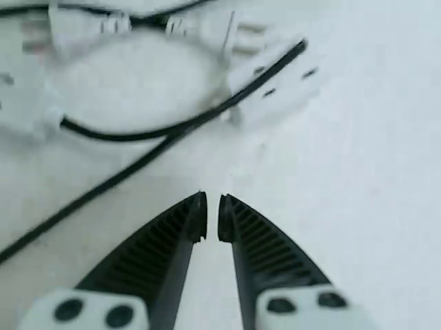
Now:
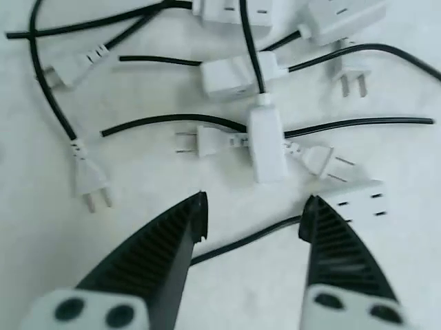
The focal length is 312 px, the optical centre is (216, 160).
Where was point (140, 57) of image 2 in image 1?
out of view
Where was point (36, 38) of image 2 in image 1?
out of view
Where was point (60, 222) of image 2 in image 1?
out of view
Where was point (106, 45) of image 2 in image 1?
out of view
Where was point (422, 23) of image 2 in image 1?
out of view
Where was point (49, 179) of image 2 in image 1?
out of view
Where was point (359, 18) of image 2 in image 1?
out of view
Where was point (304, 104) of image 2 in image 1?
out of view
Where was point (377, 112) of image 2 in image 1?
out of view
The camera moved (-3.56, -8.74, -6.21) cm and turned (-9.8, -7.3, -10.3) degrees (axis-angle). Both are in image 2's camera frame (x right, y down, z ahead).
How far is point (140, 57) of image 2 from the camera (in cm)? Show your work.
In image 1: out of view, so can't triangulate
Depth: about 22.4 cm
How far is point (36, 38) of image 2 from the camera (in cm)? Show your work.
In image 1: out of view, so can't triangulate
Depth: about 22.9 cm
